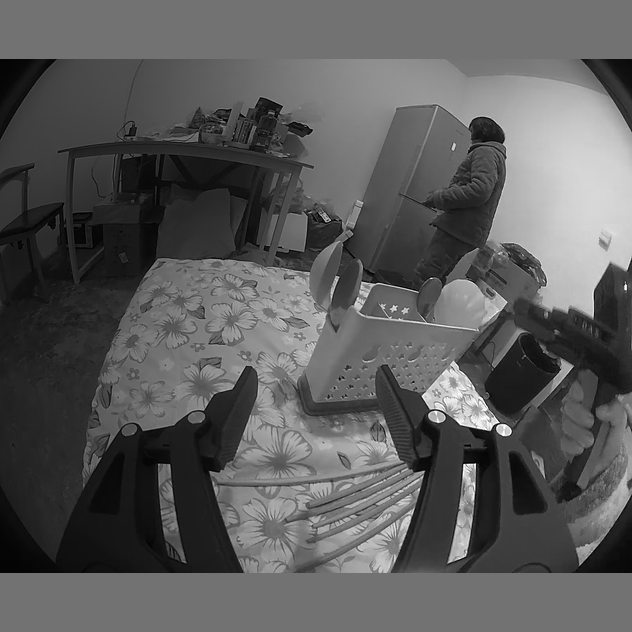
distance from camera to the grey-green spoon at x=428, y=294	26.3 cm
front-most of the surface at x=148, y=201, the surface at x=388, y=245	The surface at x=148, y=201
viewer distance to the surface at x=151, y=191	107.1 cm
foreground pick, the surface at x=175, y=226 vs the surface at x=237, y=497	The surface at x=237, y=497
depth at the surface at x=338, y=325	21.4 cm
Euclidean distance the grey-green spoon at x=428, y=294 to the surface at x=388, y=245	178.1 cm
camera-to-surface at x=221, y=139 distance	86.6 cm
